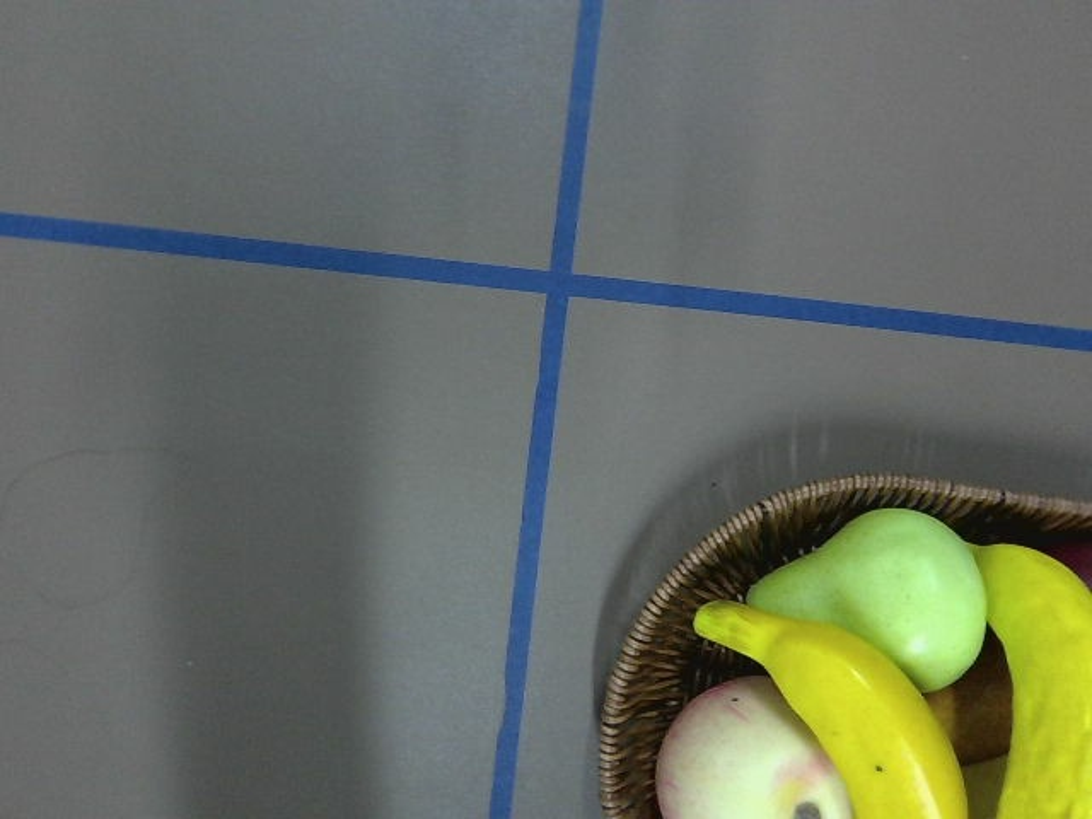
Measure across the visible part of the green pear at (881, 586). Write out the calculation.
True span ≈ 5.5 cm
Edge pixels: (857, 635), (918, 513)
Span in pixels = √((918 − 857)² + (635 − 513)²) = 136 px
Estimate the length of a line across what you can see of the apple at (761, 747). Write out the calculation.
True span ≈ 6.3 cm
Edge pixels: (661, 747), (819, 747)
Span in pixels = 819 − 661 = 158 px
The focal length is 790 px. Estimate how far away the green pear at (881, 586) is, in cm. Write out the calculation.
Distance = focal length × true span ÷ span in pixels = 790 × 5.5 ÷ 136 = 31.9 cm
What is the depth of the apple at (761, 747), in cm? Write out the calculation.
Distance = focal length × true span ÷ span in pixels = 790 × 6.3 ÷ 158 = 31.5 cm
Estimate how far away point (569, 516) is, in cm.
35.7
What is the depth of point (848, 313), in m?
0.36
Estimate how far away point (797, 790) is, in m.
0.29
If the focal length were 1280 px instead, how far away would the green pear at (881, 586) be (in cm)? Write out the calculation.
Distance = focal length × true span ÷ span in pixels = 1280 × 5.5 ÷ 136 = 51.8 cm
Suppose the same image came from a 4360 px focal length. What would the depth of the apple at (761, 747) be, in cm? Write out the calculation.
Distance = focal length × true span ÷ span in pixels = 4360 × 6.3 ÷ 158 = 173.8 cm
